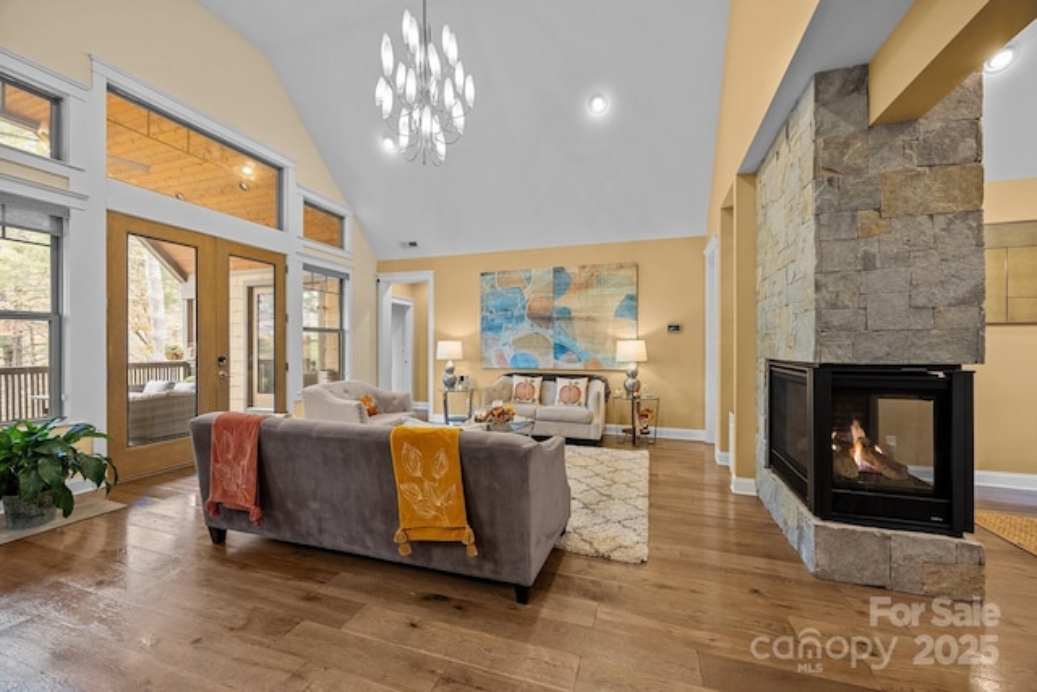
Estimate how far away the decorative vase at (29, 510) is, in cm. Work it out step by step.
Opposite edges: (3, 514), (57, 509)
Actual size ≈ 35.5 cm
Size in pixels = √((57 - 3)² + (514 - 509)²) = 54 px
Focal length ≈ 410 px
Distance = focal length × actual size / size in pixels = 410 × 35.5 / 54 = 269.5 cm
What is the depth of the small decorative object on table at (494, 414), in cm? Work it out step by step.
Opposite edges: (473, 416), (515, 416)
Actual size ≈ 37.7 cm
Size in pixels = 515 - 473 = 42 px
Distance = focal length × actual size / size in pixels = 410 × 37.7 / 42 = 368.0 cm
